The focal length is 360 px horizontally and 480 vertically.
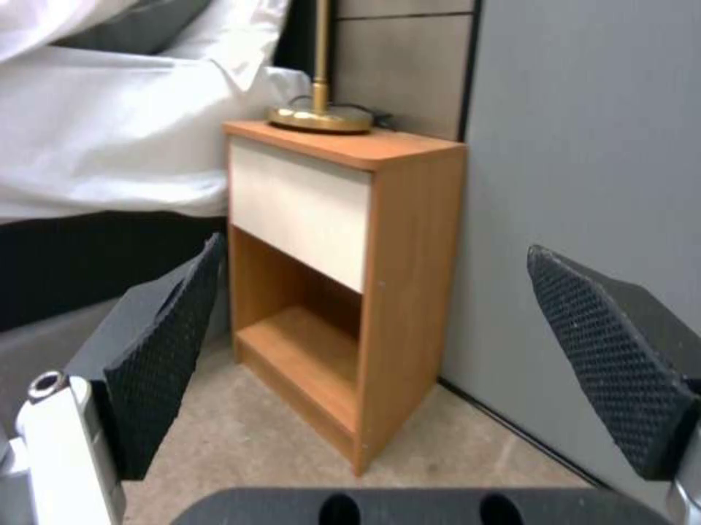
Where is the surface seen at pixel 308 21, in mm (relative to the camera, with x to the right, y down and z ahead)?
(-108, -442, 868)

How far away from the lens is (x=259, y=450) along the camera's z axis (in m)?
0.663

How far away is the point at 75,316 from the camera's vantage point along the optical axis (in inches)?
24.66

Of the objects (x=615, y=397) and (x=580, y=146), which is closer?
(x=615, y=397)

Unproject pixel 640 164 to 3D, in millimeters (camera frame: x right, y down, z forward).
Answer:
(421, -107, 516)

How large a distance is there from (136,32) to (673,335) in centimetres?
82.3

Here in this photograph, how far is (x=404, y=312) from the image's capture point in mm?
623

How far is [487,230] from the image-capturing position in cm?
68.9

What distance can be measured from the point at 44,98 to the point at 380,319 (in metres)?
0.557

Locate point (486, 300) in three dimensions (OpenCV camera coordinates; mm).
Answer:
(270, 59, 716)

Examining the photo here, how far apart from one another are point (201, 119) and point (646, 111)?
728mm

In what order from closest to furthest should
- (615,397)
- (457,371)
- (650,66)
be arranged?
(615,397) < (650,66) < (457,371)

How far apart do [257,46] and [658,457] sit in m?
0.830

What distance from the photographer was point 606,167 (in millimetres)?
544

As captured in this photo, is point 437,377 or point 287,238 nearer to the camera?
point 287,238

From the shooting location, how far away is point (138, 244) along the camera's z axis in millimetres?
678

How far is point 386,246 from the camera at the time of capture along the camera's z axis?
528mm

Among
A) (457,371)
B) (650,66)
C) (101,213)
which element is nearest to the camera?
(650,66)

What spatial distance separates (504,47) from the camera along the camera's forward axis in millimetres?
614

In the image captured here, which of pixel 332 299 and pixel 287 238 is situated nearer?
pixel 287 238

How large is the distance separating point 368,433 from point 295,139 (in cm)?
38.9

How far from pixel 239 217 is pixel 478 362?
1.800ft

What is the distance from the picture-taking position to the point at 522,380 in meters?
0.694
